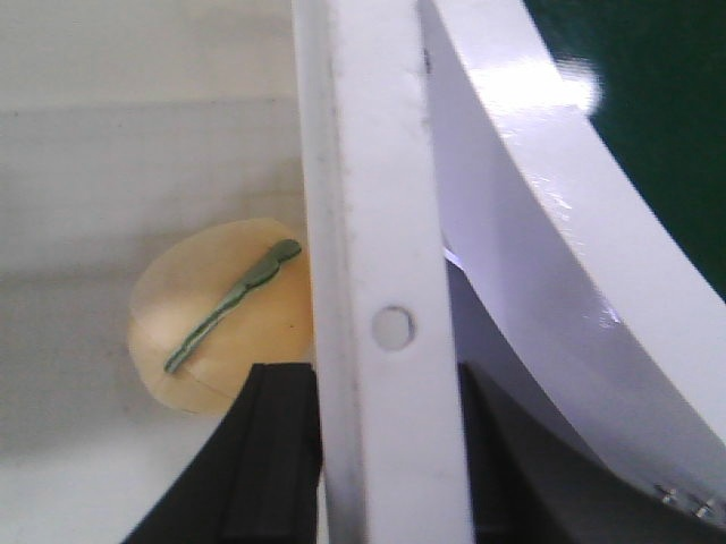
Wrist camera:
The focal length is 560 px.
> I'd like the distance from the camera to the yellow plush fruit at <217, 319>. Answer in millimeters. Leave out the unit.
211
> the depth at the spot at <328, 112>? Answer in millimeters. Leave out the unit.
76
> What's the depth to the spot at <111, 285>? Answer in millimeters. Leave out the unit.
296
